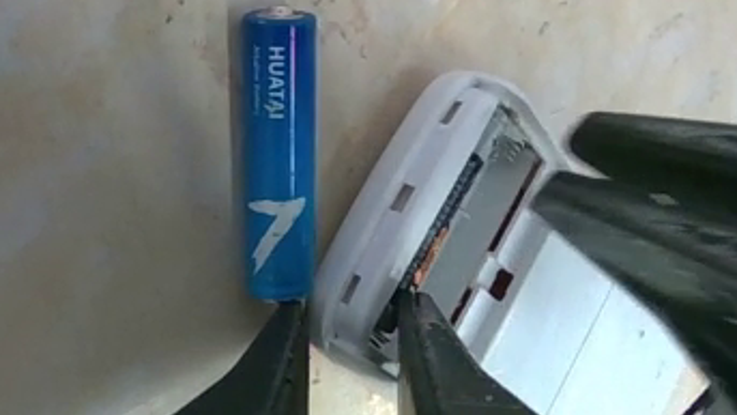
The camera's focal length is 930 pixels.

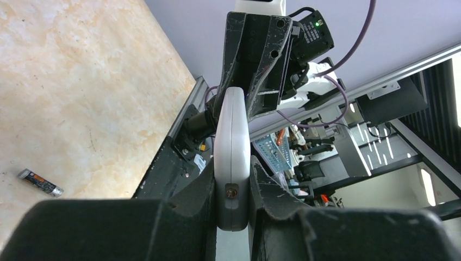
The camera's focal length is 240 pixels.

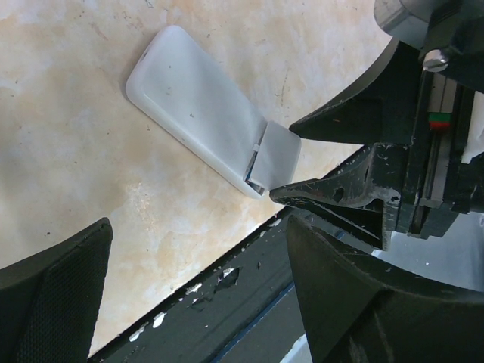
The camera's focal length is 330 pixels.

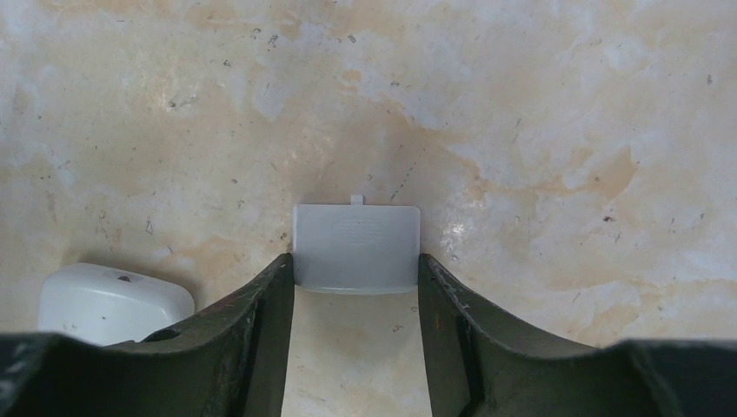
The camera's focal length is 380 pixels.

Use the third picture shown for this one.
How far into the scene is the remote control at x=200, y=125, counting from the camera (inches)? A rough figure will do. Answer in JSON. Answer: {"value_in": 8}
